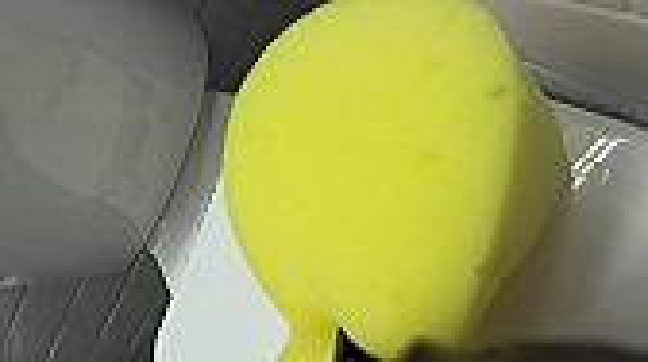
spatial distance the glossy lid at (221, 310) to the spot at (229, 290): 0.019 metres
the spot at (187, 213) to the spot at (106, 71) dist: 0.169 metres
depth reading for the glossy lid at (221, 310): 0.273 metres
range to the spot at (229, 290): 0.270 metres
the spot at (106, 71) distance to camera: 0.330 metres
